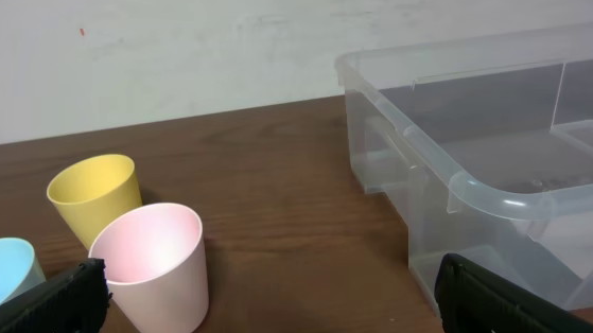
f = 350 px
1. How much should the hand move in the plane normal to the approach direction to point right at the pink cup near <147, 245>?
0.093 m to the left / 0.116 m down
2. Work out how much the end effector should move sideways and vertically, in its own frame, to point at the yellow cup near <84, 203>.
0.149 m to the left / 0.091 m down
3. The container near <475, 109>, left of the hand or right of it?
right
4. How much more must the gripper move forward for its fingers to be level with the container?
about 0.328 m
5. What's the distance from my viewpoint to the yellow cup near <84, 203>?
about 0.285 m
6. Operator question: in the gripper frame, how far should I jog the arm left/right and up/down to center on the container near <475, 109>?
0.258 m to the right / 0.065 m down
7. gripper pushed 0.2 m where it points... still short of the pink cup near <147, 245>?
no
